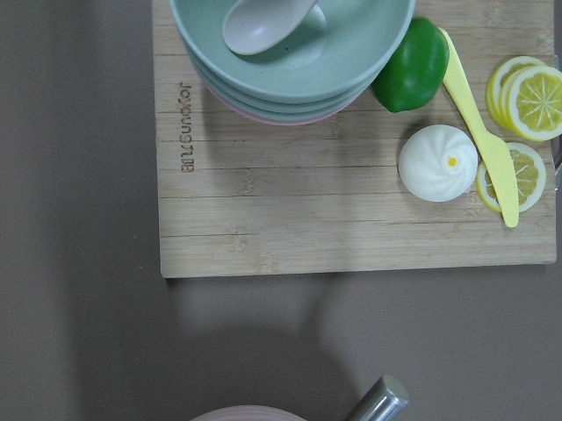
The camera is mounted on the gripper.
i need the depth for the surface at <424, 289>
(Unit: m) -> Looks like 0.35 m.
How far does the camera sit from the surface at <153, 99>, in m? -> It's roughly 0.33 m from the lens.
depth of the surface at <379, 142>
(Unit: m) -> Its depth is about 0.33 m.
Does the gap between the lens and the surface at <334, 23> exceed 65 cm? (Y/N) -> N
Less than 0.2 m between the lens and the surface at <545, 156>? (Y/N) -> N
